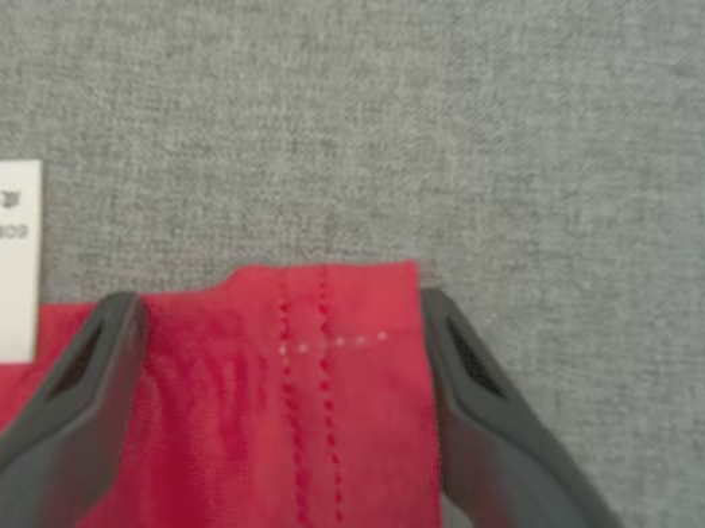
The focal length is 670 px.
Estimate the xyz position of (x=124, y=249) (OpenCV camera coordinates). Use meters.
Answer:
(-0.031, -0.002, 0.088)

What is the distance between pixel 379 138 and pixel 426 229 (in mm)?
15

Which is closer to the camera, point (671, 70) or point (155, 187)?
point (155, 187)

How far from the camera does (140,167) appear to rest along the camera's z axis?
9.1 cm

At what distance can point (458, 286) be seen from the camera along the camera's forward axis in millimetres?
98

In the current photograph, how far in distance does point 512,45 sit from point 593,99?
15 millimetres

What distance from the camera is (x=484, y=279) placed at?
0.10m

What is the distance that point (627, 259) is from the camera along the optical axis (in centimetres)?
10.3

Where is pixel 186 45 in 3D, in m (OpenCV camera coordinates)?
(-0.025, -0.033, 0.096)

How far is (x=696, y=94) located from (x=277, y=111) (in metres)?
0.07

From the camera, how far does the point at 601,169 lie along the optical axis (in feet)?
0.35

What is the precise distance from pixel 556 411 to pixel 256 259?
46 millimetres

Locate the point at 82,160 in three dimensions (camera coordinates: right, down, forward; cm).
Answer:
(-3.8, -1.4, 8.9)

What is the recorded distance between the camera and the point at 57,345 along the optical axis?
0.276 ft

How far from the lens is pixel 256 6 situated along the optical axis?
3.93 inches

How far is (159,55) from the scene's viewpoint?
0.10m

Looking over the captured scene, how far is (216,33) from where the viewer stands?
0.320 ft

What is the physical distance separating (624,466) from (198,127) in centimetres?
7.5
